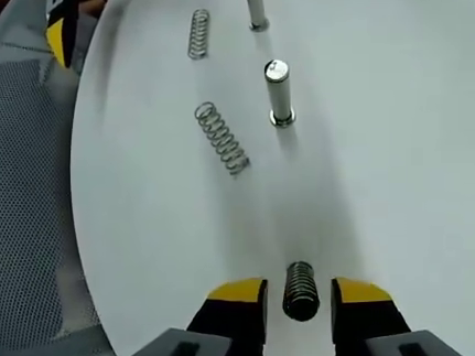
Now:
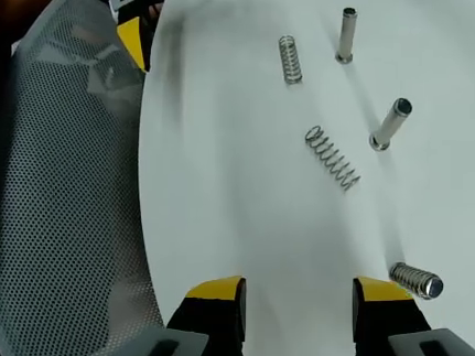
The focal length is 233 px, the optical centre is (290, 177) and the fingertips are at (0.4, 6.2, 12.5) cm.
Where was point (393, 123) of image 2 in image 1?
[272, 92]
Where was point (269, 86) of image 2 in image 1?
[178, 64]
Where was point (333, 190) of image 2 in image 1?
[222, 174]
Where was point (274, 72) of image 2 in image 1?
[184, 49]
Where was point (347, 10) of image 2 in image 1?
out of view
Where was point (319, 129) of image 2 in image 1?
[210, 106]
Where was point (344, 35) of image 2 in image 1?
[251, 0]
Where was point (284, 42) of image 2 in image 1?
[197, 16]
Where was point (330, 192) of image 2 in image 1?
[218, 176]
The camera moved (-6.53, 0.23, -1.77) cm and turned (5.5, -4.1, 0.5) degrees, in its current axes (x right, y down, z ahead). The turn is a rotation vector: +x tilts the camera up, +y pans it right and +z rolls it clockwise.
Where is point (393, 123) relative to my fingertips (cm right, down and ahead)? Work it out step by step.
Match in image 1: (272, 92)
Lens distortion: too large to triangulate
Depth ≈ 13.4 cm
Right of the camera ≈ 6.5 cm
Down from the camera ≈ -3.4 cm
From the fingertips = (right, down, depth) − fingertips = (6.5, -3.4, 13.4) − (0.4, 6.2, 12.5) = (6.1, -9.6, 0.9) cm
Between the fingers? no
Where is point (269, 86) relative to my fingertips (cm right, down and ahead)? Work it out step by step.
Match in image 1: (178, 64)
Lens distortion: too large to triangulate
Depth ≈ 19.5 cm
Right of the camera ≈ -1.9 cm
Down from the camera ≈ -8.0 cm
From the fingertips = (right, down, depth) − fingertips = (-1.9, -8.0, 19.5) − (0.4, 6.2, 12.5) = (-2.3, -14.2, 7.0) cm
Between the fingers? no
